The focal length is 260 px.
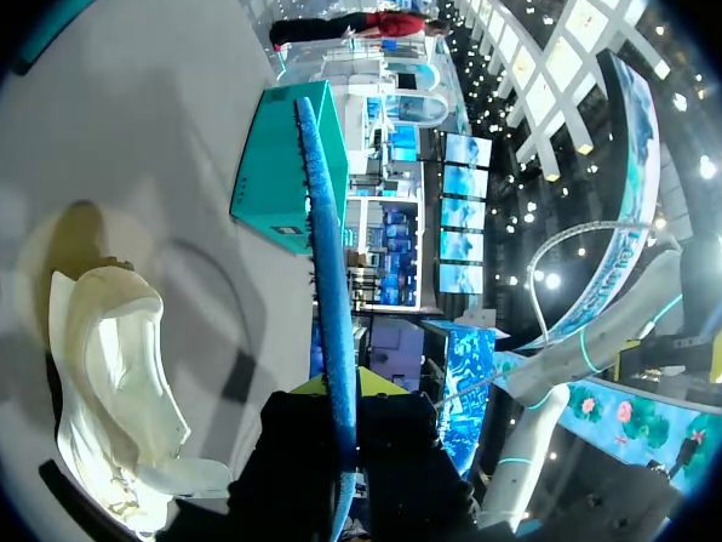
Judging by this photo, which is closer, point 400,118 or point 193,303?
point 193,303

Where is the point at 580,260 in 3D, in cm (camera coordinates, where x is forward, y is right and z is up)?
(355.3, 419.7, 23.3)

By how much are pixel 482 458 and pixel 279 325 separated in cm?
704.2

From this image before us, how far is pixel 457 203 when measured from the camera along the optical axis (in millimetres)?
6712

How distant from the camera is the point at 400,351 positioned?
8.088ft

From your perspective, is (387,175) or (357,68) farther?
(387,175)

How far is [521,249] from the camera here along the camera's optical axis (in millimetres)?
5606

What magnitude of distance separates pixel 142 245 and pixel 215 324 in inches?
7.53

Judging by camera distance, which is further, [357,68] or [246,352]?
[357,68]

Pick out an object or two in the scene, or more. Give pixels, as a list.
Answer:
- insole (327, 266)
- shoe (115, 384)

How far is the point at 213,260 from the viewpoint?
35.5cm

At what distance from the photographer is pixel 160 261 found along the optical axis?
24.0 centimetres

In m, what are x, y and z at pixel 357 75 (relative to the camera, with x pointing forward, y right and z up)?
(4.391, -0.068, 4.240)

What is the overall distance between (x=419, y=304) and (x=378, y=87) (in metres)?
5.473

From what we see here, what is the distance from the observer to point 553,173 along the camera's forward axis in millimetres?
4104

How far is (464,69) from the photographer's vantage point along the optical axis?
595.6cm

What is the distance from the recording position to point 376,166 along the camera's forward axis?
635.3 centimetres

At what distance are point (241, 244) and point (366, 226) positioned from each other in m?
6.558
